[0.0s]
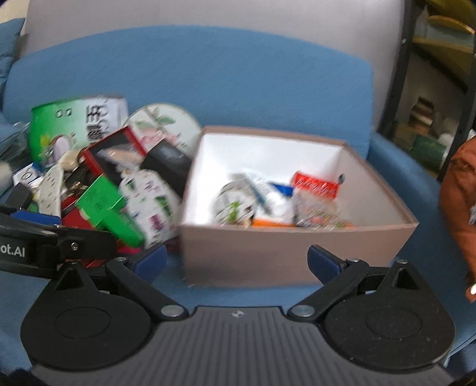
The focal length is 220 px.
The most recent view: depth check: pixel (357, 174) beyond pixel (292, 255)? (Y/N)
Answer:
Y.
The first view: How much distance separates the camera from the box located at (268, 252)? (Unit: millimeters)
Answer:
227 millimeters.
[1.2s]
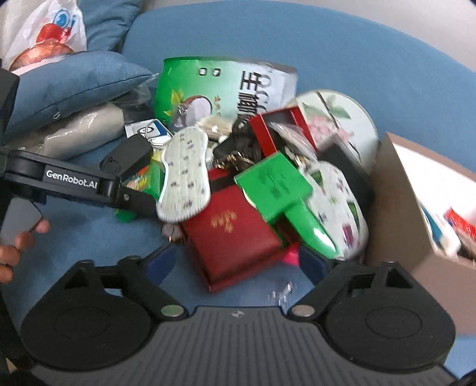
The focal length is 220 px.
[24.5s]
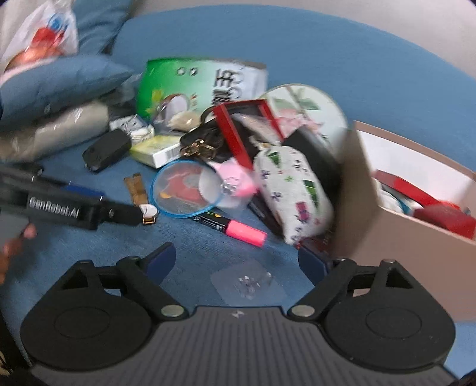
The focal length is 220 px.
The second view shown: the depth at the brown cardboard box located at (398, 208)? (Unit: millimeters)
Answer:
189 millimeters.
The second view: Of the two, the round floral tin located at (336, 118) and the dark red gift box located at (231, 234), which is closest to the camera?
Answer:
The dark red gift box.
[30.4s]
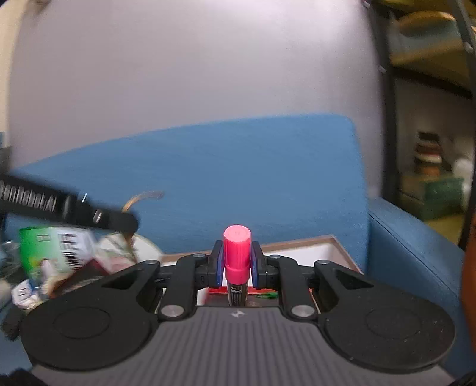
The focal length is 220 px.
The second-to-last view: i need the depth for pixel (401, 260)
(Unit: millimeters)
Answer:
135 millimeters.
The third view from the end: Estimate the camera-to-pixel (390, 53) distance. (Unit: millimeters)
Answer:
279 millimeters.
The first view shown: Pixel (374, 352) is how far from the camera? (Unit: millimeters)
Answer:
34 millimeters.
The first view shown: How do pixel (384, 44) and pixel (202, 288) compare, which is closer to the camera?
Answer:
Pixel (202, 288).
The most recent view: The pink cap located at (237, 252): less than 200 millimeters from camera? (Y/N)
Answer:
Y.
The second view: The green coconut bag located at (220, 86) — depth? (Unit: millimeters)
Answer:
394 millimeters.
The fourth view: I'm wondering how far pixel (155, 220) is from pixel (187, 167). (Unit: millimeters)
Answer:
116 millimeters.
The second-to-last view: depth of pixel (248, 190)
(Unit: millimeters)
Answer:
264 millimeters.
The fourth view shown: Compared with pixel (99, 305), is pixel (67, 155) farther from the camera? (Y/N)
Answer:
Y.
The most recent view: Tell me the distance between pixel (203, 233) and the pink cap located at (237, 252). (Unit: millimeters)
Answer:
276 millimeters.
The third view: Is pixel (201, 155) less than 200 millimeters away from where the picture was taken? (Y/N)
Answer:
N.
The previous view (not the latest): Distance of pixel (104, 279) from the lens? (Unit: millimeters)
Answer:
73 millimeters.
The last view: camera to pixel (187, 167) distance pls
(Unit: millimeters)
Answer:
399 millimeters.
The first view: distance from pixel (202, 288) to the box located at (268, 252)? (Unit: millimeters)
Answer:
107 millimeters.
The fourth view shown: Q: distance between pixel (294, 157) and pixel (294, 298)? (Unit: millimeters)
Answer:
353 millimeters.
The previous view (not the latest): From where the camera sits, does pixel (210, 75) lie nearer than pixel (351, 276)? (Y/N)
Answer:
N.
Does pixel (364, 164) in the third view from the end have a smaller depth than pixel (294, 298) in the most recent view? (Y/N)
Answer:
N.
